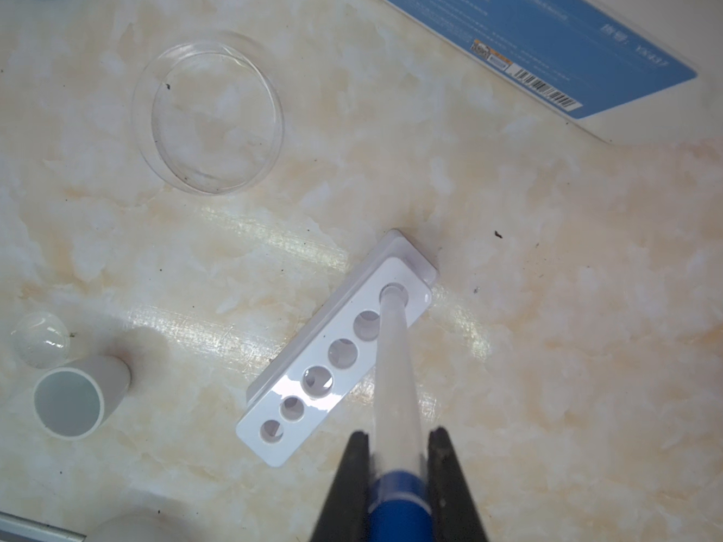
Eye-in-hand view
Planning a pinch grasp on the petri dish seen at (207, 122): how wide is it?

9.9 centimeters

